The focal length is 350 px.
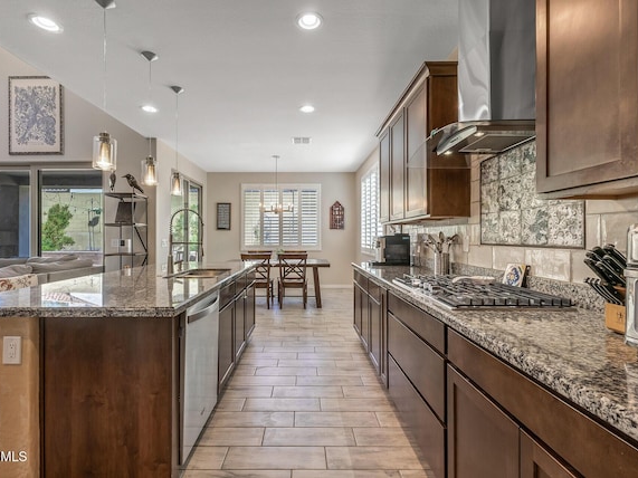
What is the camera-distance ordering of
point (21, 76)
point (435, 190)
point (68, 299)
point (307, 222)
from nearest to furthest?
point (68, 299), point (435, 190), point (21, 76), point (307, 222)

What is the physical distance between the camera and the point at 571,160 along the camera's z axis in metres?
1.15

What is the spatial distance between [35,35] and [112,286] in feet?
6.90

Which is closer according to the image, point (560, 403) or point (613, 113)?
point (560, 403)

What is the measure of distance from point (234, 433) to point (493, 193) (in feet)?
7.21

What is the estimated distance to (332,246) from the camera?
8222mm

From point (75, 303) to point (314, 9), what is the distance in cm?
224

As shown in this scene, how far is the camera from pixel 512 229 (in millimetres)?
2111

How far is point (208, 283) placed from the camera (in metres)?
2.25

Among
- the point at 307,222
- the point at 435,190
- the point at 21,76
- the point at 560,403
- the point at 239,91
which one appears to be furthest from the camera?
the point at 307,222

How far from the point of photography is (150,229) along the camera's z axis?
17.8ft

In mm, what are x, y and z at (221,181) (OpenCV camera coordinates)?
(-2289, -1351, 8185)

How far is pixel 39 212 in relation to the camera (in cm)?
576

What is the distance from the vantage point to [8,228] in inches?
231

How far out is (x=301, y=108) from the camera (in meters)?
4.12

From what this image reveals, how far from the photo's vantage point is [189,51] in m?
2.85

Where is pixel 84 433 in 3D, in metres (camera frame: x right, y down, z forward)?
(-1.03, 0.86, 1.51)

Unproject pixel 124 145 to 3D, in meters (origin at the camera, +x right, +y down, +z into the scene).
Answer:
(-3.09, -1.48, 5.47)

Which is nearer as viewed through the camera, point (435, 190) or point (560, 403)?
point (560, 403)

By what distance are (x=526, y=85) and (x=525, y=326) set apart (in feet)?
3.65

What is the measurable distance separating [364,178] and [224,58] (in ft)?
14.7

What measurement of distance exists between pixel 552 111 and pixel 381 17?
5.43ft

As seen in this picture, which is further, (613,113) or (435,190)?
(435,190)
